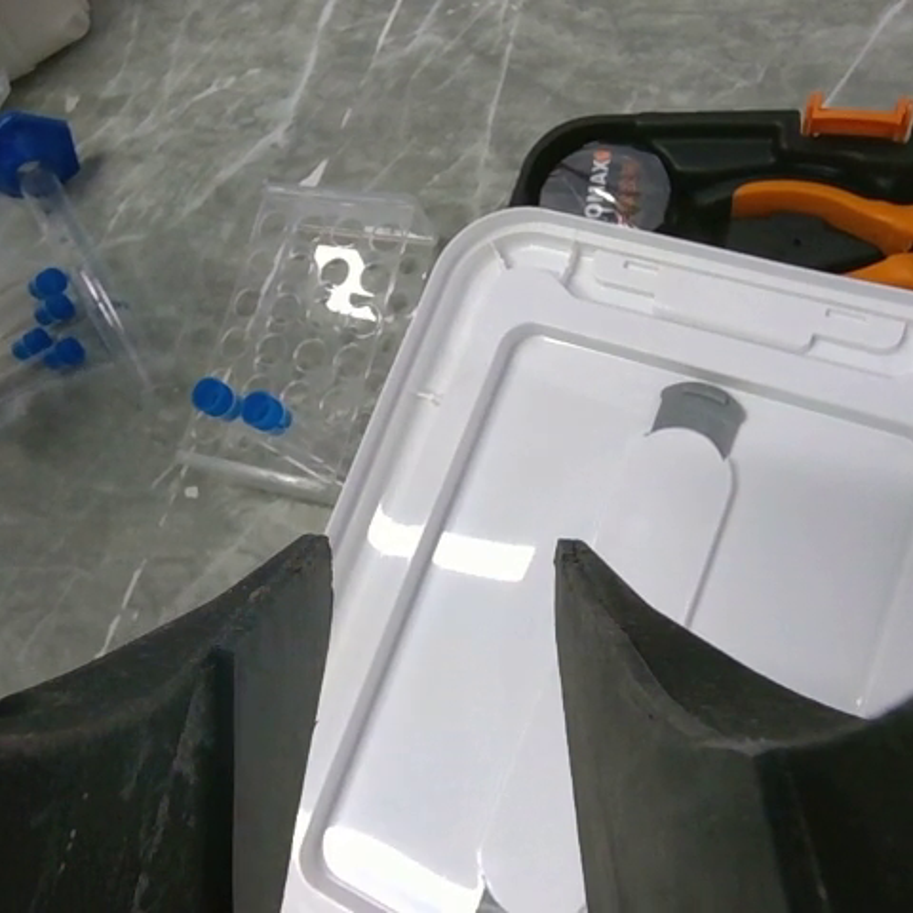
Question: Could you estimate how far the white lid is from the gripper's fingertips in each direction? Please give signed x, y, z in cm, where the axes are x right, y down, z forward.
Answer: (12.5, 1.3, 11.6)

